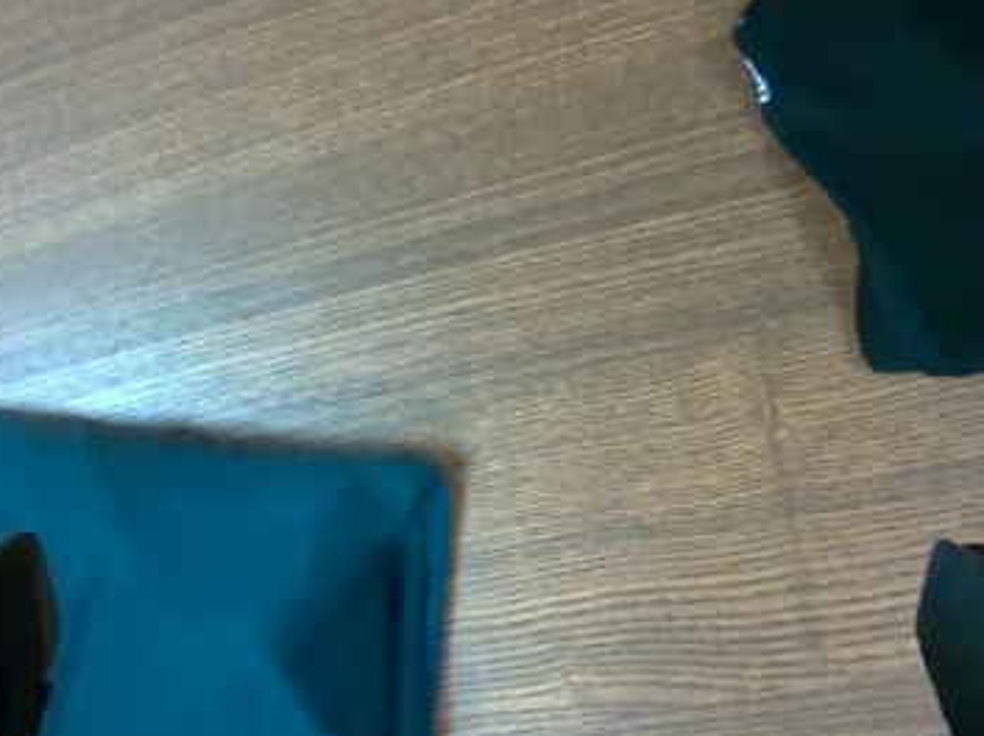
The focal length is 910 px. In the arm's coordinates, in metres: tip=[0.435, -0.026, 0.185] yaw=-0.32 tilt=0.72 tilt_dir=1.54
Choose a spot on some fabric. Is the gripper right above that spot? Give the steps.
Fabric: pixel (246, 564)
Spot straight below the gripper: (657, 520)
Offset right in the picture: about -0.139 m
Offset up in the picture: about -0.018 m
Picture right, in the arm's axes = (cos(yaw), sin(yaw)) = (cos(-0.32), sin(-0.32)) = (0.949, -0.315)
Picture up, in the arm's axes = (-sin(yaw), cos(yaw)) = (0.315, 0.949)
Move = offset right * picture right + offset up * picture up = -0.139 * (0.949, -0.315) + (-0.018) * (0.315, 0.949) = (-0.138, 0.027) m
New position = tip + move = (0.435, -0.026) + (-0.138, 0.027) = (0.297, 0.001) m
Length of the move = sqrt((-0.138)^2 + 0.027^2) = 0.141 m
Lined up (within 0.02 m)? 0.141 >= 0.02, so no
